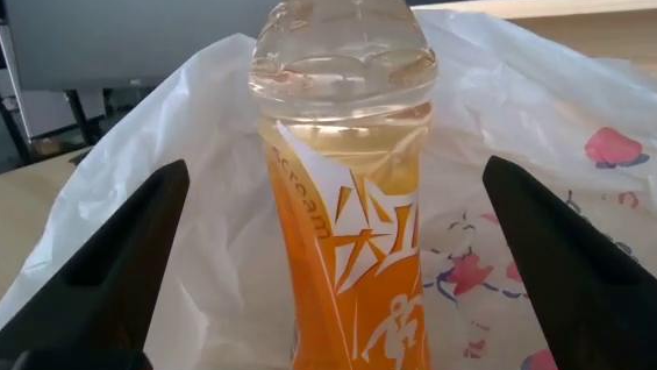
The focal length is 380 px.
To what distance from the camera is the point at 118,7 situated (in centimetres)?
50.0

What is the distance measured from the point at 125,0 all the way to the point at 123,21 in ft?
0.088

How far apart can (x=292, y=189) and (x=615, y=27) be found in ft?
0.911

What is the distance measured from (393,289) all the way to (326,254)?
33 mm

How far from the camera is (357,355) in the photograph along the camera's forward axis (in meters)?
0.152

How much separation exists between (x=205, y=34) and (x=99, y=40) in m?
0.160

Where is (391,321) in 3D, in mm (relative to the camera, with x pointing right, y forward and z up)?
(25, 154, -55)

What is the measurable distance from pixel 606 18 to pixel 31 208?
0.607 meters

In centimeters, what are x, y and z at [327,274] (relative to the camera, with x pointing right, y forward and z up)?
(-0.1, 13.8, -3.2)

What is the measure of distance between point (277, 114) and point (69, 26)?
56.9 centimetres

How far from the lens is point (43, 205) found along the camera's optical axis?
1.534 ft

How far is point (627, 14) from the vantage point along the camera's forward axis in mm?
247

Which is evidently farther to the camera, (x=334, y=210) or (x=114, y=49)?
(x=114, y=49)

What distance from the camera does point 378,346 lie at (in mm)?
154

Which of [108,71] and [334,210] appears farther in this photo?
[108,71]

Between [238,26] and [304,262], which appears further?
[238,26]

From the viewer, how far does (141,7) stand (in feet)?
1.625

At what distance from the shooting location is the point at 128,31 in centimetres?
51.0

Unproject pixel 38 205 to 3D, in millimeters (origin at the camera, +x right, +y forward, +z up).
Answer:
(-371, 466, -26)

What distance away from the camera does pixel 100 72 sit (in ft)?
1.761

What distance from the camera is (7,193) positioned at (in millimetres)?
502
